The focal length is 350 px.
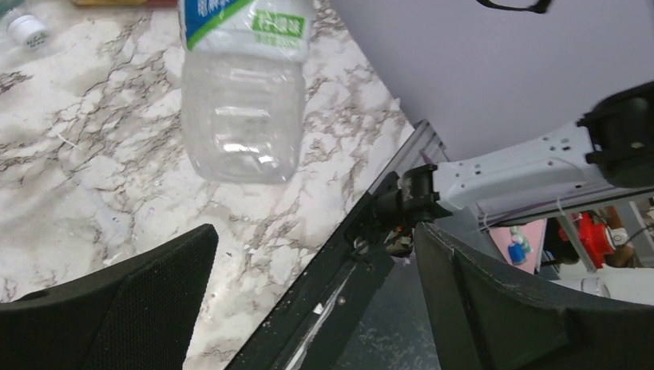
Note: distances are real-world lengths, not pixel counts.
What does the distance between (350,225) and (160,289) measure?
1.613 ft

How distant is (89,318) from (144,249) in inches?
13.77

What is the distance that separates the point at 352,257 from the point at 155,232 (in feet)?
0.978

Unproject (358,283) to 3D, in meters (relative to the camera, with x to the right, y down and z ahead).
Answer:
(0.052, 0.159, 0.556)

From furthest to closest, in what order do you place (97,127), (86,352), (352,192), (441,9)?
(441,9) → (352,192) → (97,127) → (86,352)

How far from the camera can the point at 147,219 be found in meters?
0.394

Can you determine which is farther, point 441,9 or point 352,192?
point 441,9

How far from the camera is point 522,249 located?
90.4cm

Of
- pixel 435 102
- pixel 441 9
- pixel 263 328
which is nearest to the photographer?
pixel 263 328

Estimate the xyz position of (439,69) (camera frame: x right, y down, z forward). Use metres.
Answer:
(0.241, -0.246, 0.735)

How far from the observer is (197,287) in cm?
12.9

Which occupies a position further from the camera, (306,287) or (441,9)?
(441,9)

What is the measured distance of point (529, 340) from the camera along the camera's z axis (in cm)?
6.5

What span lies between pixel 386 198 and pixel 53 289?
0.546 metres

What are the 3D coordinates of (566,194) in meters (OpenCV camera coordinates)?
(0.509, 0.019, 0.721)

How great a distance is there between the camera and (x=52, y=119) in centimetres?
36.4

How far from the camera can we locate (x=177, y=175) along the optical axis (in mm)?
429

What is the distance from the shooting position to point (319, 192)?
564 millimetres

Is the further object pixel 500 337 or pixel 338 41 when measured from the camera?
pixel 338 41

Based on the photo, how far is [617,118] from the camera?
0.367 meters

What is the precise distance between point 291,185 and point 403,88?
415 millimetres

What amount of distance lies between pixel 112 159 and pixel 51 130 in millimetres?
61

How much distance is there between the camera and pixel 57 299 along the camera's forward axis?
70 mm
